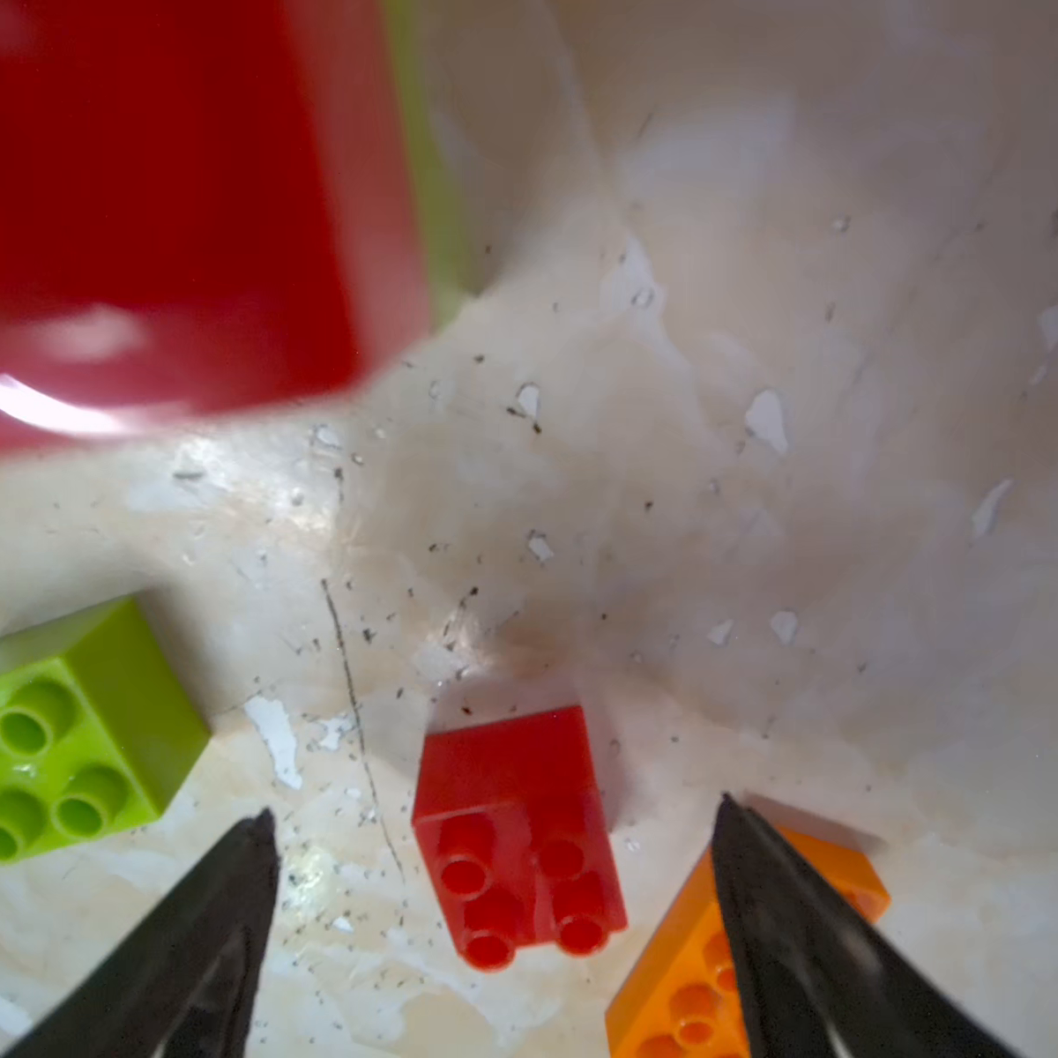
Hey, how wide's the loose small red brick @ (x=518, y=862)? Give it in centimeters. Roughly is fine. 3
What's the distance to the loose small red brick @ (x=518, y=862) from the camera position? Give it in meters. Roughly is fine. 0.10
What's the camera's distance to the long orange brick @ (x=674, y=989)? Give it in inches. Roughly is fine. 5
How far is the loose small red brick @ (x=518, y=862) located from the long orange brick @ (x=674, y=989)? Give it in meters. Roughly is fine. 0.06
